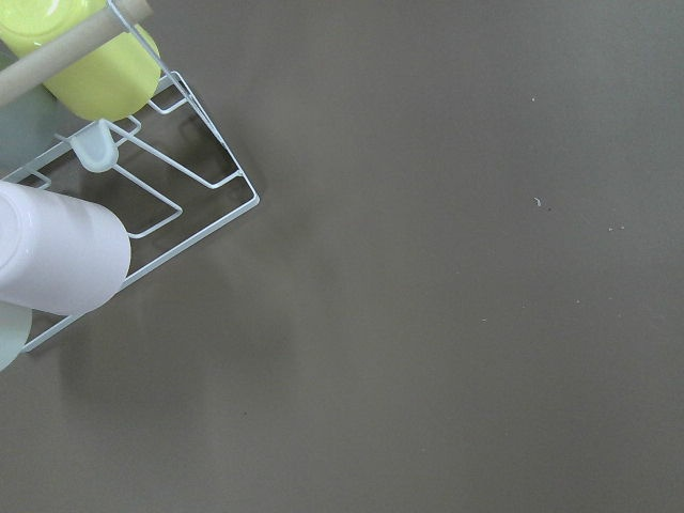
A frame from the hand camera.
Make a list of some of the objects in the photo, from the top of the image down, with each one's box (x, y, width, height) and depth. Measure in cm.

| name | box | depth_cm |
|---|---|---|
| white wire cup rack | [3, 0, 257, 353] | 24.8 |
| yellow cup | [0, 0, 160, 121] | 30.3 |
| white cup | [0, 182, 130, 133] | 25.9 |

